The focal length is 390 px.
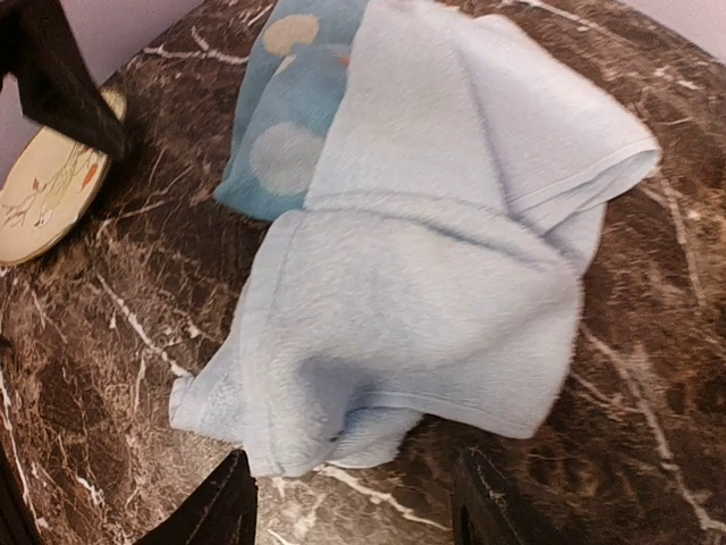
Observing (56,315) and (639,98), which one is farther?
(56,315)

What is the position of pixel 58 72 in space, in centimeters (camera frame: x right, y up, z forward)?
(-10.9, 7.4, 10.2)

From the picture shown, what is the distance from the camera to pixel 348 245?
0.144 m

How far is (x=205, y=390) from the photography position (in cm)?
17.8

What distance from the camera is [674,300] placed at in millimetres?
166

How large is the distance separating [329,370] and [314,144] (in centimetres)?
13.9

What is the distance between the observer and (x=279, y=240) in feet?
0.541

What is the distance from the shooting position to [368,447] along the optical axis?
14.5 cm

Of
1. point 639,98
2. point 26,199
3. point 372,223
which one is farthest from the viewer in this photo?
point 26,199

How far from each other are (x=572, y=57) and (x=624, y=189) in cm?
13.3

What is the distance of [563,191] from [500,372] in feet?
0.352

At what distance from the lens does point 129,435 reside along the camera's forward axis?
0.650 feet

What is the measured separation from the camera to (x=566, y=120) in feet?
0.631

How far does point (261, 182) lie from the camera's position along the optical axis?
0.702 ft

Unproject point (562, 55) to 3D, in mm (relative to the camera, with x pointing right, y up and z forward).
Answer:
(167, 173, 245)

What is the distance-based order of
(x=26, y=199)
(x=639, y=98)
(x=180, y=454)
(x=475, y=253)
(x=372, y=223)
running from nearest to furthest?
(x=475, y=253) → (x=372, y=223) → (x=180, y=454) → (x=639, y=98) → (x=26, y=199)

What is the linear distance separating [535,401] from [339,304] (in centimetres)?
8.8

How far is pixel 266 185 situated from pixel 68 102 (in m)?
0.118

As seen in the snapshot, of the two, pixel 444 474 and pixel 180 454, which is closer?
pixel 444 474

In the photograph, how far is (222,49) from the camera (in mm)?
326

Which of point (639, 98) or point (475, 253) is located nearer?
point (475, 253)

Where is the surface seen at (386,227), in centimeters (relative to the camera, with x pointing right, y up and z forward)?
(1.2, 1.7, 14.3)

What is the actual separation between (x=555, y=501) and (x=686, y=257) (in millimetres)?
159
